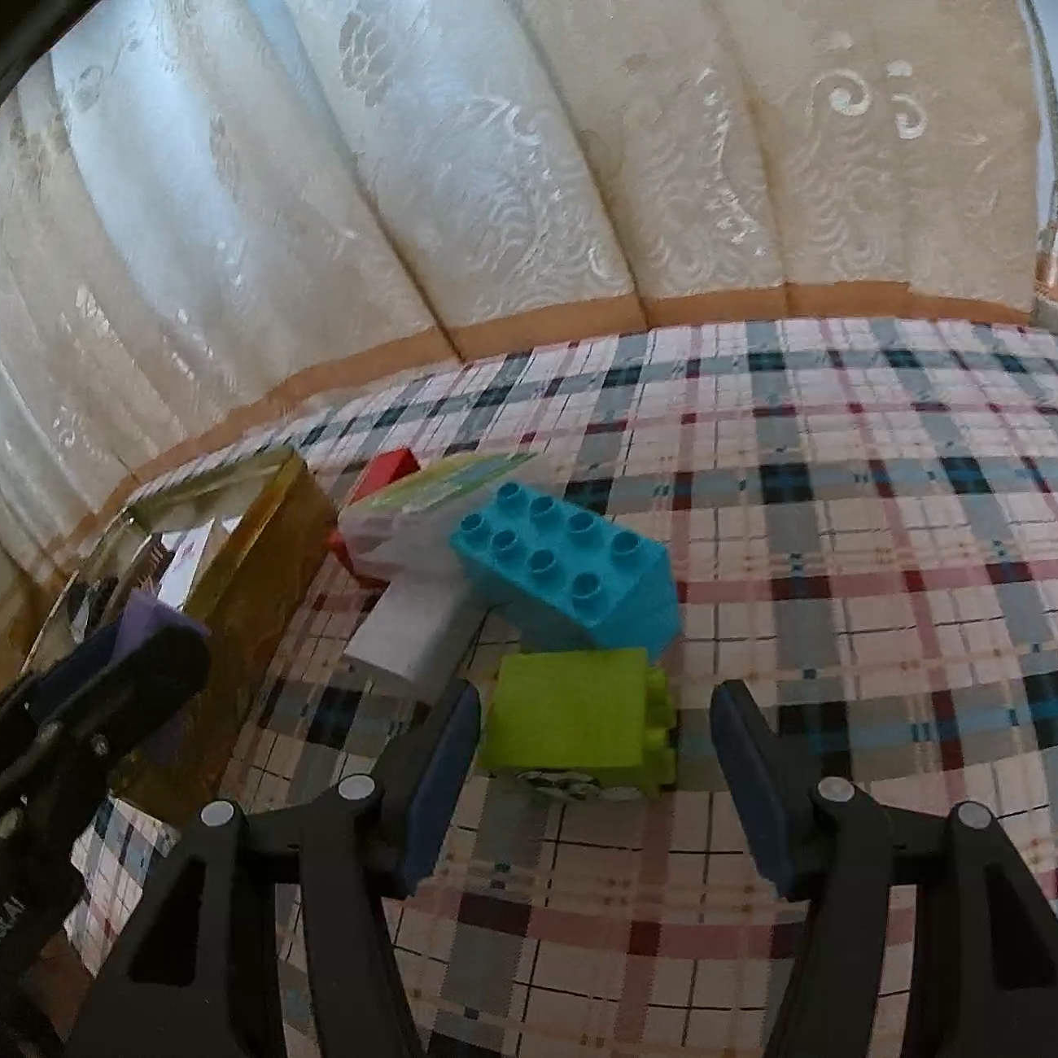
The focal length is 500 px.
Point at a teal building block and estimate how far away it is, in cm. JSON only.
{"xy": [579, 582], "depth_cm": 12.6}
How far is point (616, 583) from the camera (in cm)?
12.6
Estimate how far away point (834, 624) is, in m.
0.144
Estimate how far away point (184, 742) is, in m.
0.141
